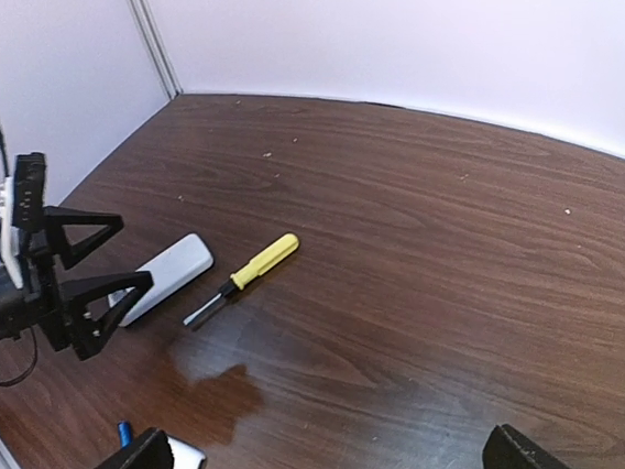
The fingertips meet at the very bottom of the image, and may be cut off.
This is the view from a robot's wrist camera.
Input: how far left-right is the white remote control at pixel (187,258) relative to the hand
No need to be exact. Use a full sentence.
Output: Taken left-right from the claw, the white remote control at pixel (187,258) is located 155 millimetres left.
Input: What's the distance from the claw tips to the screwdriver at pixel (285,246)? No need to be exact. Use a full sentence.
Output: The screwdriver at pixel (285,246) sits 311 millimetres from the gripper's fingertips.
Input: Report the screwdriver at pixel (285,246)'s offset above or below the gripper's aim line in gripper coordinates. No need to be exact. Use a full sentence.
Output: The TCP, moving up or down in gripper coordinates to center on the screwdriver at pixel (285,246), needs to go 62 millimetres down.
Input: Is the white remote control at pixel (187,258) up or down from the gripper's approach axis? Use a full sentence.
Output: In the gripper frame, the vertical direction toward the white remote control at pixel (187,258) is down.
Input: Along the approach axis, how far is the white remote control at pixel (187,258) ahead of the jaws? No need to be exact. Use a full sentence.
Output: Projected onto the approach axis, the distance from the fingertips to the white remote control at pixel (187,258) comes to 302 millimetres.
